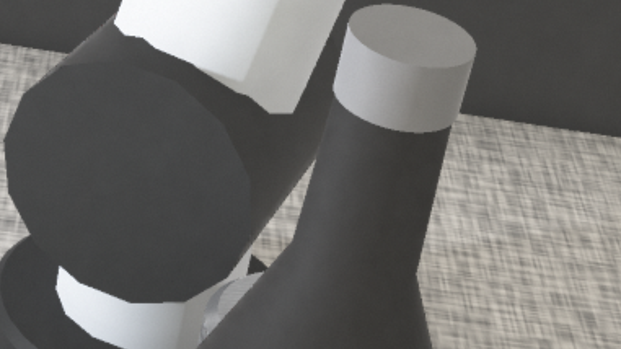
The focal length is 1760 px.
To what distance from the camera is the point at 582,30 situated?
1.009m

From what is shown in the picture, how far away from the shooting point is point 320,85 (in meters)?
0.711

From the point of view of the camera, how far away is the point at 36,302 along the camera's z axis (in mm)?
732

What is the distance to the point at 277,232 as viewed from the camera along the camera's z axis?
880 mm

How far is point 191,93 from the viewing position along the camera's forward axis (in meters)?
0.634

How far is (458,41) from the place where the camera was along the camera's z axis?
1.337 feet

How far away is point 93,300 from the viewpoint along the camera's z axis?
28.10 inches

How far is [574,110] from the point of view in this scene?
1.037m

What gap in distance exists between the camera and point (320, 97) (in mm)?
711
